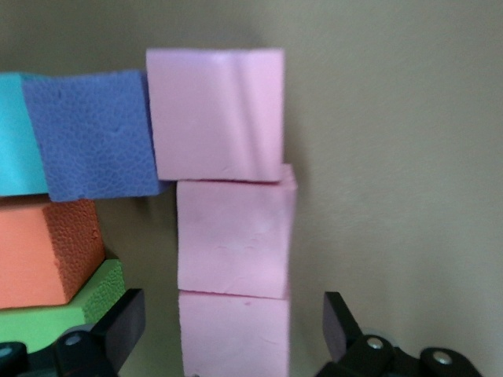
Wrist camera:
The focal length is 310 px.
Input: How does the arm need to move the fingertips, in the gripper frame, to reach the light blue block at (17, 133)? Answer in a sentence.
Output: It needs 10.4 centimeters to the left, 9.2 centimeters up and 1.0 centimeters back.
Input: Please find the distance between the green cube at (63, 314) and the gripper's fingertips. Tell me briefly.
Output: My estimate: 10.3 centimeters.
Input: Is the purple block at (94, 133) to your left, gripper-wise? Yes or no?
Output: yes
Input: remaining fingertip advance to the orange cube at (47, 247)? Tell me briefly.
Output: Roughly 0.6 centimeters.
Input: vertical gripper-frame offset to the purple block at (94, 133)? Tell me briefly.
Output: Around 9.2 centimeters up, I think.
